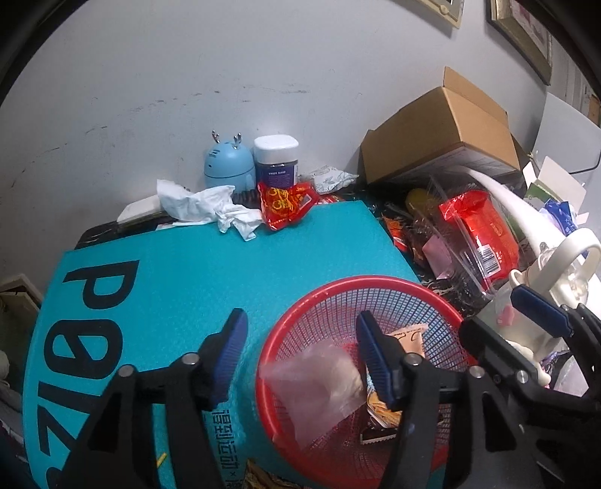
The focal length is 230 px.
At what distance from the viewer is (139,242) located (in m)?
0.299

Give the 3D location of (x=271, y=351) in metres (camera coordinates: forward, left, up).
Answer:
(0.156, 0.021, -0.069)

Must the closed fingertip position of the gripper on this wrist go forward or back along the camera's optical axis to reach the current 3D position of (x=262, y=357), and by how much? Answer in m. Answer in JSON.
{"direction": "forward", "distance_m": 0.022}

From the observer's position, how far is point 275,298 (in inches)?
9.85

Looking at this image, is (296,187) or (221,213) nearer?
(221,213)

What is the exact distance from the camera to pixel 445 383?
0.206 ft

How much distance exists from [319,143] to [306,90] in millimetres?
104

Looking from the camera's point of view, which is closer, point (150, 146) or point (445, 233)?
point (445, 233)

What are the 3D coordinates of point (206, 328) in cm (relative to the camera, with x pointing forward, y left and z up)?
(21.9, 9.7, -7.7)

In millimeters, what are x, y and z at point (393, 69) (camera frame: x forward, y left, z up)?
(301, -176, 346)

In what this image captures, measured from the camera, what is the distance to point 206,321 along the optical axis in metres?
0.225

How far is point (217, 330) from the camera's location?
8.62 inches

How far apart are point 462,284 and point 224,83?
0.453 metres

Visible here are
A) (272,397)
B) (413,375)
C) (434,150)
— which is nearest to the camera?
(413,375)

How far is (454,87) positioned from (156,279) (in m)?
0.476

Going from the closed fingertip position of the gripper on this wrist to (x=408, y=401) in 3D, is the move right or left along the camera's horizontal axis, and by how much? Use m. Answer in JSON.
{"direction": "right", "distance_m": 0.035}

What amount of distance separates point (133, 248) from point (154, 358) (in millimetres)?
190

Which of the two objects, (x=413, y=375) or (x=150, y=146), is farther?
(x=150, y=146)

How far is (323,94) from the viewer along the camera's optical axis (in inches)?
12.77

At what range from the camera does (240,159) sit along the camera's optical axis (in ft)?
1.034

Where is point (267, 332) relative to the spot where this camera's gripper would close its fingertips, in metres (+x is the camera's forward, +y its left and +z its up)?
(0.091, 0.032, -0.043)

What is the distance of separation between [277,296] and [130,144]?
355 mm

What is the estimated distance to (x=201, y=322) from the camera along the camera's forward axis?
223mm

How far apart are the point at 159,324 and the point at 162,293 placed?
1.64 inches

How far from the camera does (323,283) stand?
26.5 cm

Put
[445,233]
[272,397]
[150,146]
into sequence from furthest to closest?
[150,146], [445,233], [272,397]

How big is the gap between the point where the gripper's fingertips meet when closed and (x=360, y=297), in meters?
0.093
